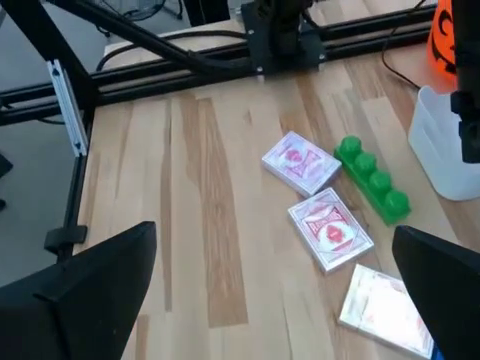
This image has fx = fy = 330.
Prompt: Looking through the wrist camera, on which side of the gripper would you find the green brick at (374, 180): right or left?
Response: right

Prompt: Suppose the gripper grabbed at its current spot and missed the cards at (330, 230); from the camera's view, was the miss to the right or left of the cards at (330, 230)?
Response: left

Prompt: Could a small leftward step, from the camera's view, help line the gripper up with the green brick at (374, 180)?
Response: no

